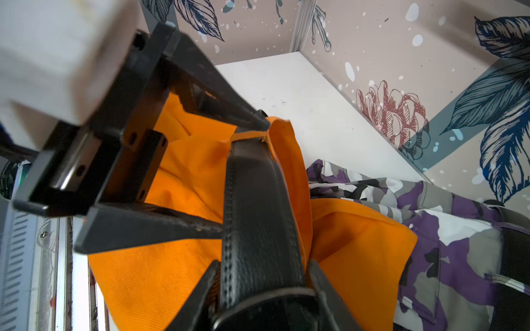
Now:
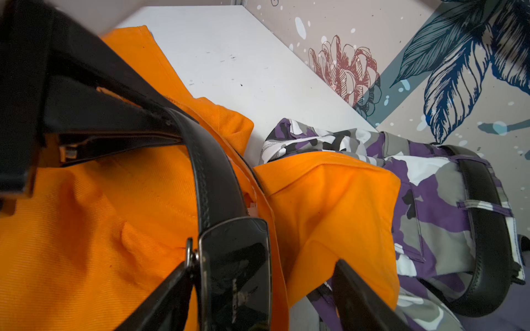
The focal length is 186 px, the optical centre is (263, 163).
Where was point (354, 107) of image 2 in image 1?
[400, 148]
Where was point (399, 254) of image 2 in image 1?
[407, 308]
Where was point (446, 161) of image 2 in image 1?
[488, 227]
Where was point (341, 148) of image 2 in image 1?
[362, 197]
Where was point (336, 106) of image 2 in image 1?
[377, 148]
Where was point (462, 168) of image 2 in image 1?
[505, 238]
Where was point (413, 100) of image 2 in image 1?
[467, 150]
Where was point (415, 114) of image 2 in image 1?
[469, 166]
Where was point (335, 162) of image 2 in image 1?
[349, 212]
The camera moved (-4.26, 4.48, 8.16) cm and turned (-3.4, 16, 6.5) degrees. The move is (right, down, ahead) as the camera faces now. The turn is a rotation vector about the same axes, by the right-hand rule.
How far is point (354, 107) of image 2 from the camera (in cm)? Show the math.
In image 1: (400, 148)
Lens distortion: small
Corrected for the turn = (400, 148) rotated by (3.4, -16, -6.5) degrees = (330, 129)
Parallax in x = 330 - 354 = -24 px
Pixels from centre = 330 - 263 = 67 px
Depth = (focal length * move right - pixels from centre * move ahead) / parallax = (186 * (-4.26) - 67 * 8.16) / (-24) = (-792.36 - 546.72) / (-24) = -1339.08 / (-24) = 55.8 cm
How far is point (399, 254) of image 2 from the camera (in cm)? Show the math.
In image 1: (407, 308)
Lens distortion: small, but non-square pixels can throw off triangulation
Depth: about 26.8 cm
